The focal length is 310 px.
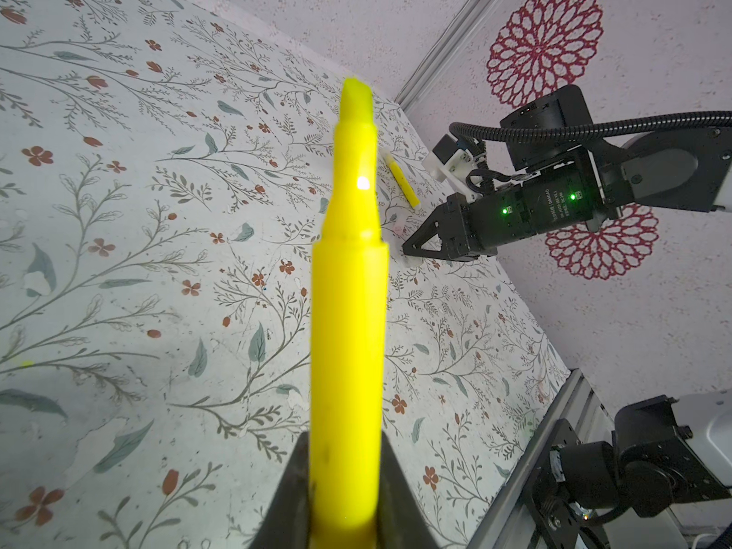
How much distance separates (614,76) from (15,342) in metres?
0.859

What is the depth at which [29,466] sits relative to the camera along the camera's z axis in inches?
5.39

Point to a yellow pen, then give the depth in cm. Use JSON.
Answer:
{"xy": [347, 333], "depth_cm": 5.6}

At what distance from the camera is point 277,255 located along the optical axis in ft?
0.981

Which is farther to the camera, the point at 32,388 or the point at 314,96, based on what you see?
the point at 314,96

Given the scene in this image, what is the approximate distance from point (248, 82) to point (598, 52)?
63.7cm

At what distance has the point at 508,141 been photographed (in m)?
0.316

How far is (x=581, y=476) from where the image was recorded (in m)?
0.381

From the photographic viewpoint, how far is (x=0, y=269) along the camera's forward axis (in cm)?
16.2

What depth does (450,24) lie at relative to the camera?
0.740 m

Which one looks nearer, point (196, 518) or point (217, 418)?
point (196, 518)

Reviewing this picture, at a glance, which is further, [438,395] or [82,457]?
[438,395]

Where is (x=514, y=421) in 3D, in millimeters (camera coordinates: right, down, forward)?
(196, 182, 425)

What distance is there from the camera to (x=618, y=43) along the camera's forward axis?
1.909ft

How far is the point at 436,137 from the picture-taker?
0.830m

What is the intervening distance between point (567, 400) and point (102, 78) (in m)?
0.755

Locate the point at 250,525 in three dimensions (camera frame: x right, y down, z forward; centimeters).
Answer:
(-7.1, 14.3, 18.4)

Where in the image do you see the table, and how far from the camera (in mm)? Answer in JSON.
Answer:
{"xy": [121, 309], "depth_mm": 193}

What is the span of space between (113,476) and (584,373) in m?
0.773
